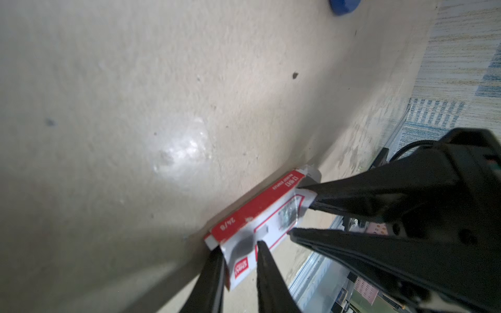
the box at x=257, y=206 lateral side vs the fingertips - right
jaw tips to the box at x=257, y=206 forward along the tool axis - 1.5 cm
